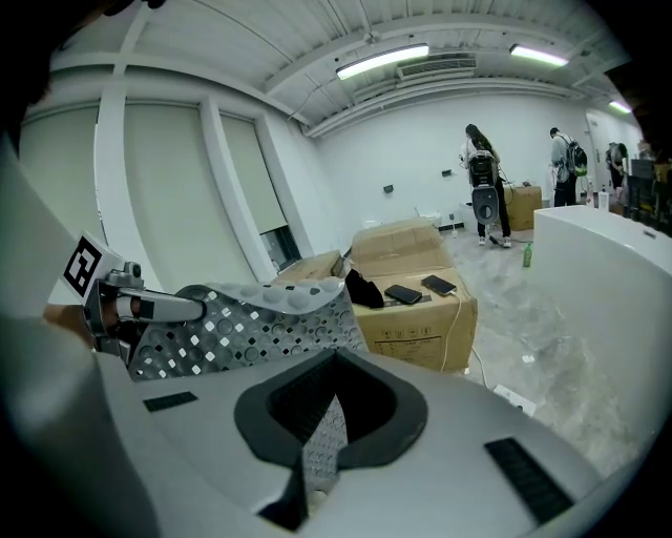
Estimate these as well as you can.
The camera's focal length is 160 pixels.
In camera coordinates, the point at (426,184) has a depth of 2.39 metres.
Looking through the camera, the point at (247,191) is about 1.45 metres away.
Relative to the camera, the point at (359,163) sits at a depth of 2.62 metres.
